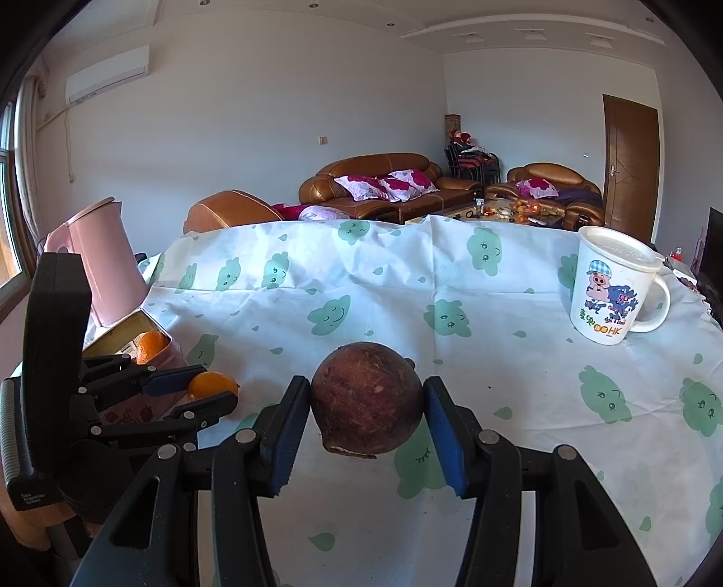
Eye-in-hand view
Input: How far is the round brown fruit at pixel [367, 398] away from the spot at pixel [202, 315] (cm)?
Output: 31.4
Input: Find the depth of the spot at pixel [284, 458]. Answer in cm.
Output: 7.3
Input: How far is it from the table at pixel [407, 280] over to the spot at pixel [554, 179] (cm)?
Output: 370.1
